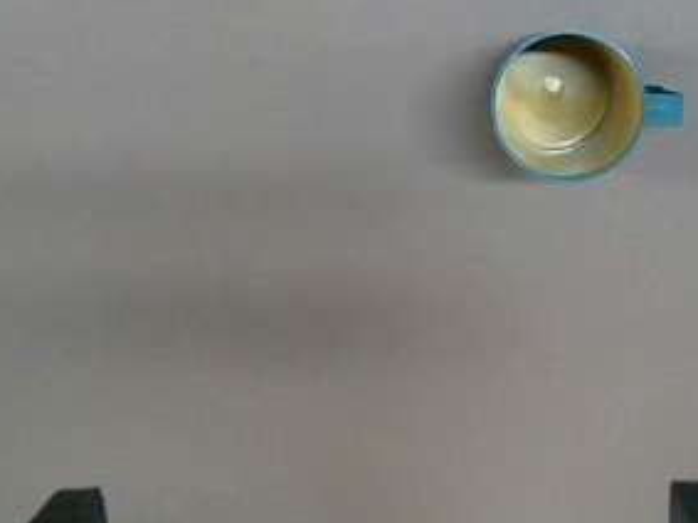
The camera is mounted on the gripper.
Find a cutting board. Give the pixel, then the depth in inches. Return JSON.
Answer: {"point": null, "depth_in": null}
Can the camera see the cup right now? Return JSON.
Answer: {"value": true}
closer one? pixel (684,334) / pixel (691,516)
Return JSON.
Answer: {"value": "pixel (691,516)"}
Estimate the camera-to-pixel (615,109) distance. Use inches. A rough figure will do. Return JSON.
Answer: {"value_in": 22}
